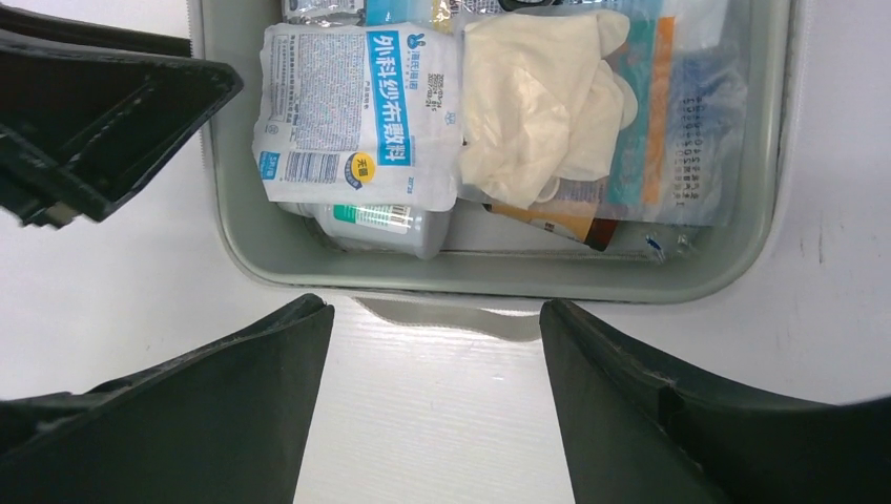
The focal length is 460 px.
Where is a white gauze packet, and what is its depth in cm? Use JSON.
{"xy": [357, 130], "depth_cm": 23.3}
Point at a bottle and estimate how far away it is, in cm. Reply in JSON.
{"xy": [407, 230], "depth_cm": 23.2}
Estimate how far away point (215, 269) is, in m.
0.35
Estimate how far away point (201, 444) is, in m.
0.07
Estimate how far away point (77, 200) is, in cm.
17.8
